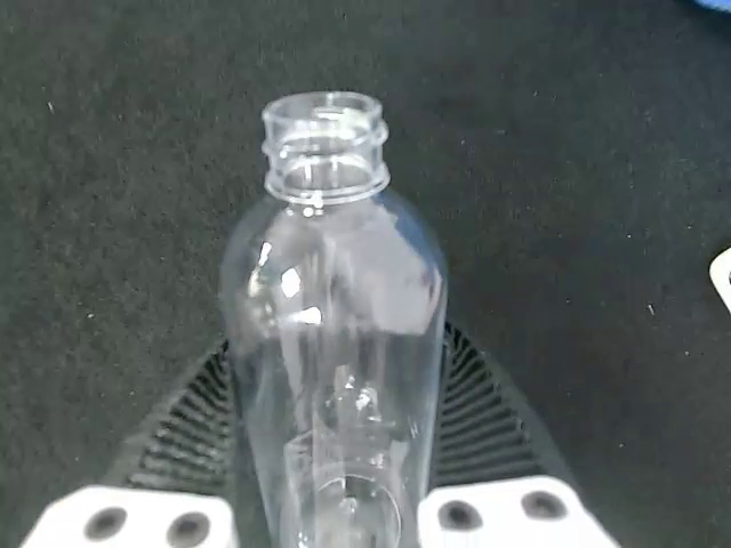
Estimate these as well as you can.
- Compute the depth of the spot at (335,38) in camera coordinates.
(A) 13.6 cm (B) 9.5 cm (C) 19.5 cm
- (C)
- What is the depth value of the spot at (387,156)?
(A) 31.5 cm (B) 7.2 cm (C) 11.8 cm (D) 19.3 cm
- (D)
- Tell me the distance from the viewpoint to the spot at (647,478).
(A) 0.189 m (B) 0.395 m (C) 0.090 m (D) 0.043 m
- (A)
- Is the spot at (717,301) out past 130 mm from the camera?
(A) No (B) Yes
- (B)
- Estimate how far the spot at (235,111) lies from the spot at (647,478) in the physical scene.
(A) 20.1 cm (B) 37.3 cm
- (A)
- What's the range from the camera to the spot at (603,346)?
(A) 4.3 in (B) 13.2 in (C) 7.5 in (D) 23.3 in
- (C)
